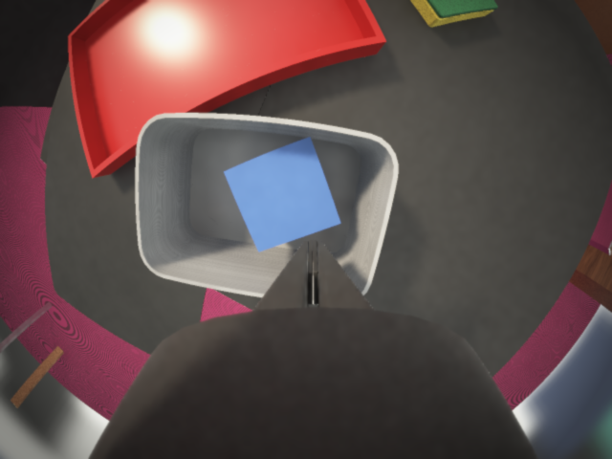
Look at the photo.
the point at <139, 100>–the cube at <283, 195> distance	0.18m.
the tray at <197, 59>–the point at <31, 220> distance	2.23m.
the point at <68, 156>–the bin at <208, 217> distance	0.21m.
the point at <166, 107>–the point at <95, 316> distance	0.32m.
the point at <459, 300>–the point at <493, 185> distance	0.14m.
estimated depth of the bin at <208, 217>	0.20m.
